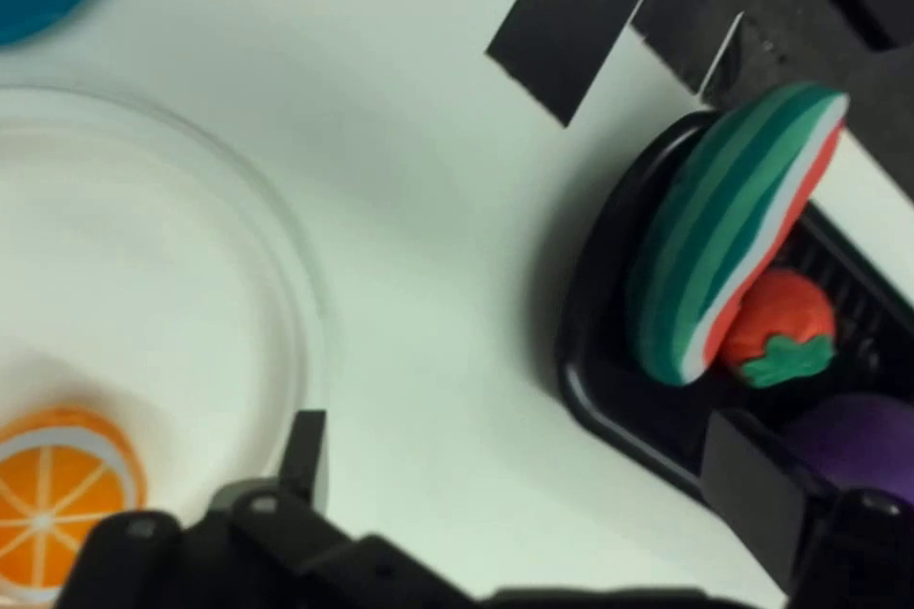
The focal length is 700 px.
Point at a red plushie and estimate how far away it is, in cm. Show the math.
Location: (786, 310)
Edges: (760, 387), (810, 279)
Size in the image = sqrt((810 - 760)^2 + (387 - 279)^2) = 119 px
Actual size: about 5.4 cm
Distance from the camera = focal length * actual size / size in the image = 700 * 5.4 / 119 = 31.8 cm
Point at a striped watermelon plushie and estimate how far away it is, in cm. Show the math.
Location: (710, 240)
Edges: (669, 188), (775, 252)
Size in the image = sqrt((775 - 669)^2 + (252 - 188)^2) = 124 px
Actual size: about 4.6 cm
Distance from the camera = focal length * actual size / size in the image = 700 * 4.6 / 124 = 26.0 cm
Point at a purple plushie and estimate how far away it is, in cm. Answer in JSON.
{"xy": [862, 443], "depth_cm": 33.3}
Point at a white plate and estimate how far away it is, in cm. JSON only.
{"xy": [52, 220], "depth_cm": 23.1}
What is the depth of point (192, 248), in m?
0.249
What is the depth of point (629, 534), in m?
0.347
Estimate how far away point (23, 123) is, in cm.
22.2
